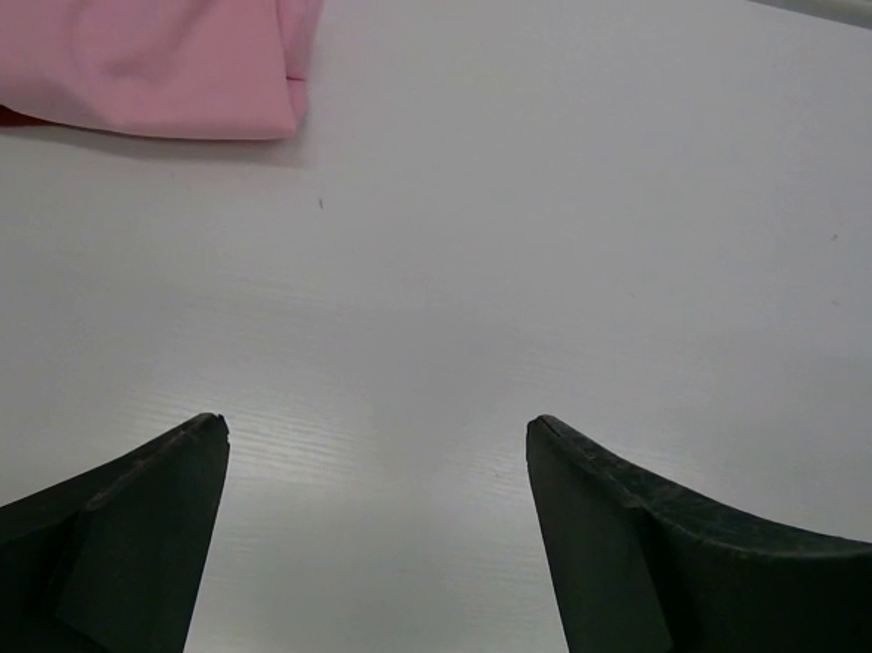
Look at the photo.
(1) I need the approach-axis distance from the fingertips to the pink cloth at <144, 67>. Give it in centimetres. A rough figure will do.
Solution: 25 cm
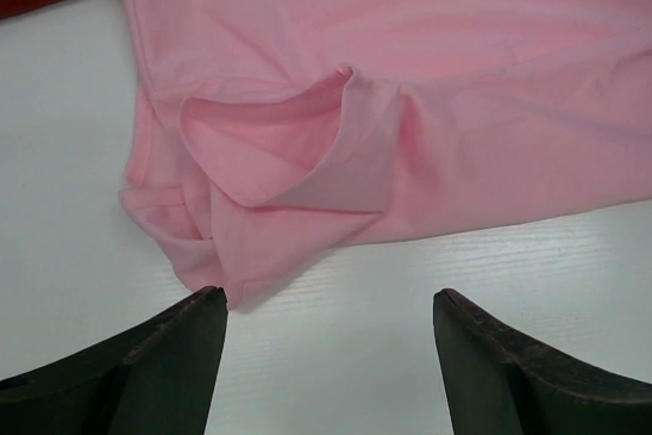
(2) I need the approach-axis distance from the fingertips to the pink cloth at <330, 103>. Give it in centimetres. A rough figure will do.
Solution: 18 cm
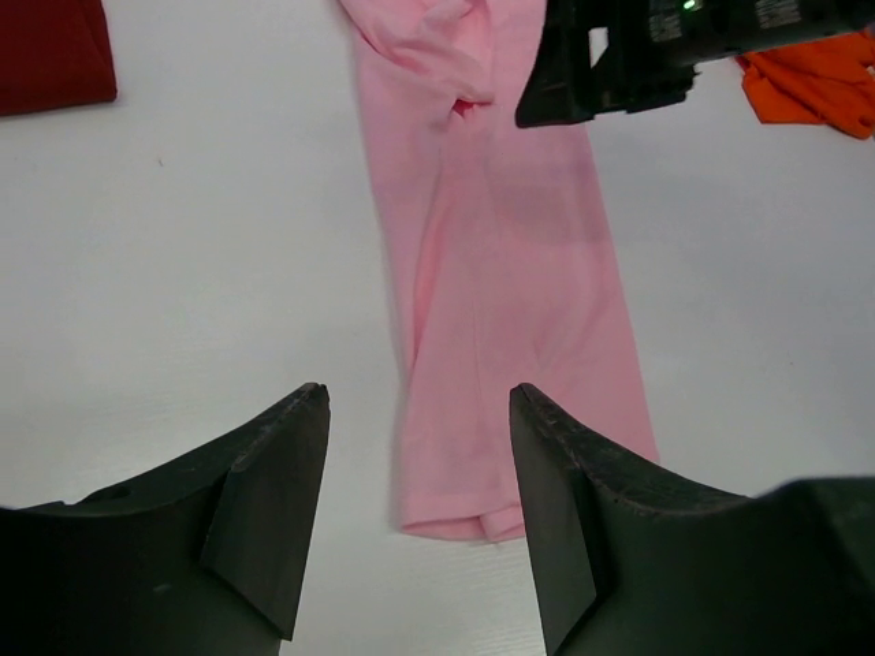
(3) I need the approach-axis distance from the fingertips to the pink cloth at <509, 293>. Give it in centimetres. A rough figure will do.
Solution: 22 cm
